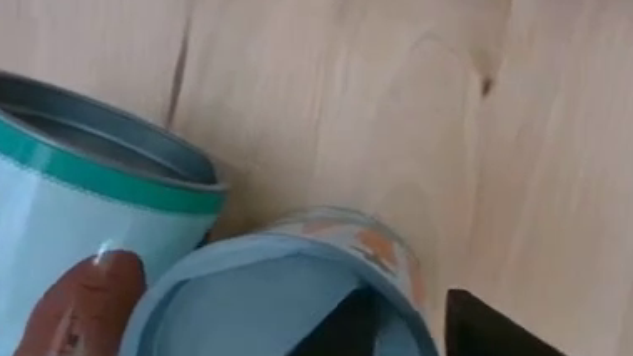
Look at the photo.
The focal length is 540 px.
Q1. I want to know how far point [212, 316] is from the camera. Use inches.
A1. roughly 4.3 inches

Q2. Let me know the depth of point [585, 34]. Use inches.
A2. roughly 5.7 inches

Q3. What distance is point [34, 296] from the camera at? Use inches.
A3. roughly 4.2 inches

